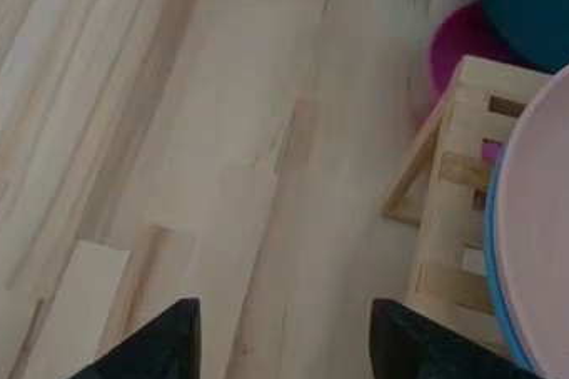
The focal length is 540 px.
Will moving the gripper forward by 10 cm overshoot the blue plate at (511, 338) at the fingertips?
Yep
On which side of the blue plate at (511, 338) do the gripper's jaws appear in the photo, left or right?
Left
